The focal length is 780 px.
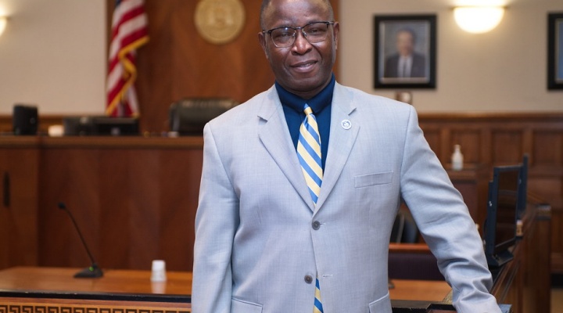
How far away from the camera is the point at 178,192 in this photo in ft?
20.3

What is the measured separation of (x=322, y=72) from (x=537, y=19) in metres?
7.12

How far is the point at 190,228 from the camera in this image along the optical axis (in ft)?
20.1

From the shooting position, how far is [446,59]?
8602 mm

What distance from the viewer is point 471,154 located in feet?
28.0

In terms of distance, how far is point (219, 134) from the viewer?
202 cm

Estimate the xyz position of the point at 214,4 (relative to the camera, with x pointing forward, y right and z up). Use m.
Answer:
(8.95, -0.77, 1.75)

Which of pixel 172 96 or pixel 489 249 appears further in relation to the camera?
pixel 172 96

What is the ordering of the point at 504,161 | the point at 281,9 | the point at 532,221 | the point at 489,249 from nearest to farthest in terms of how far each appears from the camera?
the point at 281,9, the point at 489,249, the point at 532,221, the point at 504,161

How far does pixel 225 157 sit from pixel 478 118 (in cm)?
692

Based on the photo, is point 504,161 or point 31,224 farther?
point 504,161

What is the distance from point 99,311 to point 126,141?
3.53 m

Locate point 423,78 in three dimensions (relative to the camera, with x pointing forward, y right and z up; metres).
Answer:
(8.60, 1.57, 0.86)

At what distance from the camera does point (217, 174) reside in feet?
6.51

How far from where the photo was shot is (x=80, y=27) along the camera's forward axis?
30.7ft

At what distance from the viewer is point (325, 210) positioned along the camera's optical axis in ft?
6.19

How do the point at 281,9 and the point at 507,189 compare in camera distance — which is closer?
the point at 281,9

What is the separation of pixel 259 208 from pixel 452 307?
0.87 m

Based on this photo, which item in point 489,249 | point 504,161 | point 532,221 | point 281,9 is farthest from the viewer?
point 504,161

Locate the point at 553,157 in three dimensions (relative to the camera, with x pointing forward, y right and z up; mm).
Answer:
(8453, 2954, -13)

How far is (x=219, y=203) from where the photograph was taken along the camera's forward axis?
198cm

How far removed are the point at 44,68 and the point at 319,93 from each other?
8.13 m

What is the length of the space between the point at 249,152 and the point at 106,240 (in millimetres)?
4573
